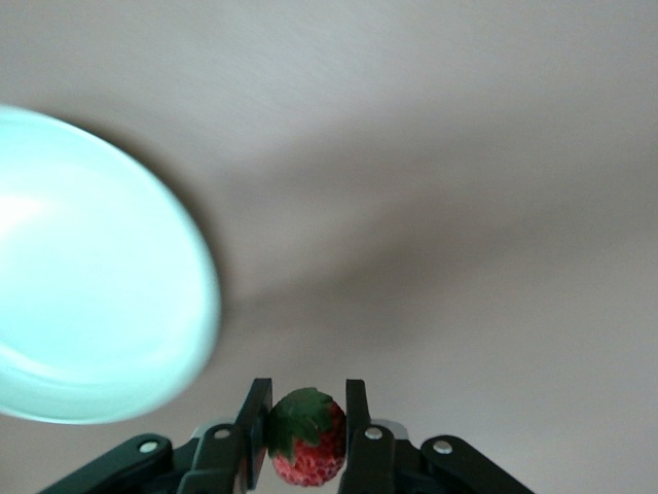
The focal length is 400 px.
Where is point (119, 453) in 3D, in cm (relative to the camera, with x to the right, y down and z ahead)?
(-5.7, 5.4, 10.6)

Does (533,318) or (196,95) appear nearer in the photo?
(196,95)

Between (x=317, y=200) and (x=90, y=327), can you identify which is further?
(x=90, y=327)

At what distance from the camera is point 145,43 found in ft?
0.699

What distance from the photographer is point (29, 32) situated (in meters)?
0.211

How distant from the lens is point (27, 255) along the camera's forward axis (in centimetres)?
24.7

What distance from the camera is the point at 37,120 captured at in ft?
0.669

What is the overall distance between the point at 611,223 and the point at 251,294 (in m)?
0.233

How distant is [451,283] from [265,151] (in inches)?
5.66

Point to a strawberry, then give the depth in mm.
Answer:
(305, 450), 132 mm

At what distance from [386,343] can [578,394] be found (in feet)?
0.495

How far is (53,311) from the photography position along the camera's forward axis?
25.9cm

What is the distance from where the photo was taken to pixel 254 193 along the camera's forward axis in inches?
9.43

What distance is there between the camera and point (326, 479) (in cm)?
13.6

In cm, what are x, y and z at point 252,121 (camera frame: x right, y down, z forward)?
(-4.5, -7.4, 22.6)

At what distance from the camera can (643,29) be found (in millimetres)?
213

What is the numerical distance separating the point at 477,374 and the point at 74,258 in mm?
281
